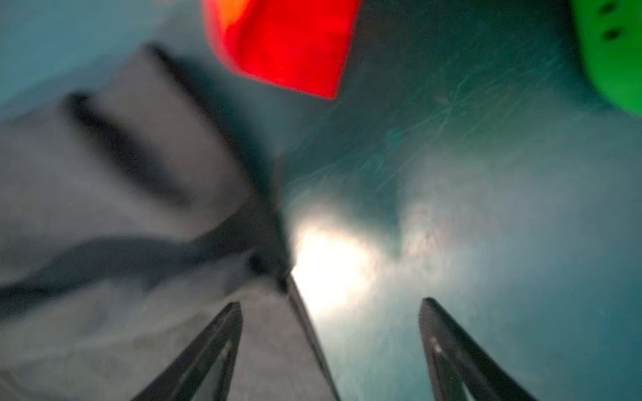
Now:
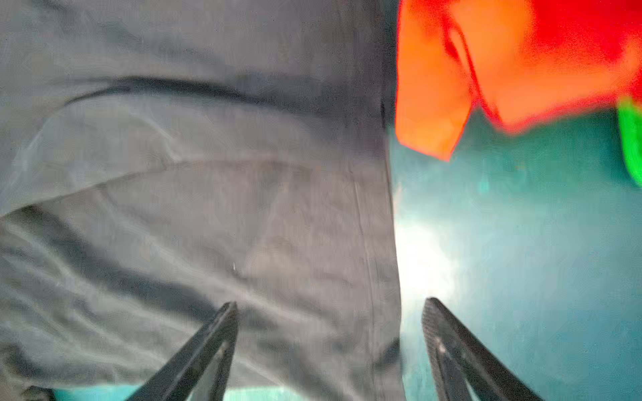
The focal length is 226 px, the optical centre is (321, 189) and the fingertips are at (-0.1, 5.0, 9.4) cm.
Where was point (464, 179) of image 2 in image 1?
[366, 127]
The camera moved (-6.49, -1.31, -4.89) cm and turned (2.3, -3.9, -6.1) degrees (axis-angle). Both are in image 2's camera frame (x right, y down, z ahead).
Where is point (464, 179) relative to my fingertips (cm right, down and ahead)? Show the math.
In image 1: (366, 127)
Lens distortion: small
Without the rotation = (366, 127) rotated by (-2.3, 3.9, 6.1) degrees = (388, 142)
Shift in x = 388 - 464 = -76 px
Pixels from centre = 388 - 321 = 67 px
Depth = (focal length * move right - pixels from centre * move ahead) / shift = (226 * (-6.49) - 67 * (-4.89)) / (-76) = (-1466.74 - (-327.63)) / (-76) = -1139.11 / (-76) = 15.0 cm
Right of the camera = (x - centre x) * depth / focal length = (464 - 321) * 15.0 / 226 = 9.5 cm
Down from the camera = (y - centre y) * depth / focal length = (179 - 189) * 15.0 / 226 = -0.7 cm
Offset = (right, down, depth) - fingertips = (9.5, -0.7, 15.0) - (-0.1, 5.0, 9.4) = (9.6, -5.7, 5.6) cm
If I closed now, would that point be between the fingertips? no
